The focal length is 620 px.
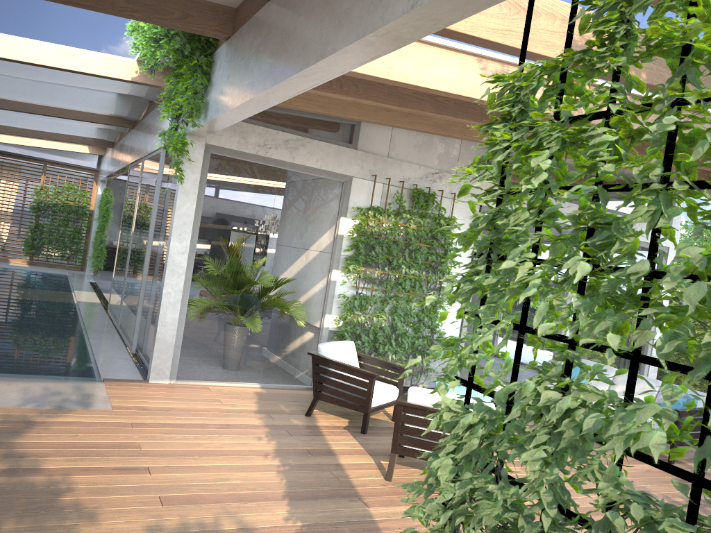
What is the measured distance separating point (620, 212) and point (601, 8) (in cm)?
867

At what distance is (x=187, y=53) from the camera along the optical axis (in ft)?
18.7

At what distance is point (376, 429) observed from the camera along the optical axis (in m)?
6.21

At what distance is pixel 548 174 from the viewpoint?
67.1 inches

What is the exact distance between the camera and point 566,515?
5.31 feet

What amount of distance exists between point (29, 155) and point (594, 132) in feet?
63.1

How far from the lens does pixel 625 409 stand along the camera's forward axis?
4.54ft

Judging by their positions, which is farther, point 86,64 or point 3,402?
point 86,64

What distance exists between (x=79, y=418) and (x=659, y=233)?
193 inches

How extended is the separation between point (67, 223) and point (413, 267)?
45.9 feet

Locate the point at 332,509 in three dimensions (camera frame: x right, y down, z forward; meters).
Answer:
(-0.15, 1.62, 4.09)

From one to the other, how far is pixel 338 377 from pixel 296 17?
11.6 feet

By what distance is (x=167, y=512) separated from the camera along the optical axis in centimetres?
368

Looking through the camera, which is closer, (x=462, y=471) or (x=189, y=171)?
(x=462, y=471)

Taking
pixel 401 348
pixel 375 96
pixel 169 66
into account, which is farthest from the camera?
pixel 401 348

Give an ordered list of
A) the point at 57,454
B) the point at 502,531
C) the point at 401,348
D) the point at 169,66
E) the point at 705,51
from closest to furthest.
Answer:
the point at 705,51
the point at 502,531
the point at 57,454
the point at 169,66
the point at 401,348

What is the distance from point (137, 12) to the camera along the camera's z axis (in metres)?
5.04

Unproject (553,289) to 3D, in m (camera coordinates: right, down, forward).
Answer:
(0.54, 0.06, 1.69)

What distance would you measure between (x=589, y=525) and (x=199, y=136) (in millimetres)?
5943

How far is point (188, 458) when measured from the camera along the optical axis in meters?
4.61

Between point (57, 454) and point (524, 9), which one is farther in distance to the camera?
point (57, 454)

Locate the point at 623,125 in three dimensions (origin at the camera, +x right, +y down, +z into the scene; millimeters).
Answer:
(718, -376, 1648)

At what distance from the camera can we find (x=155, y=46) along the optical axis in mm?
6224
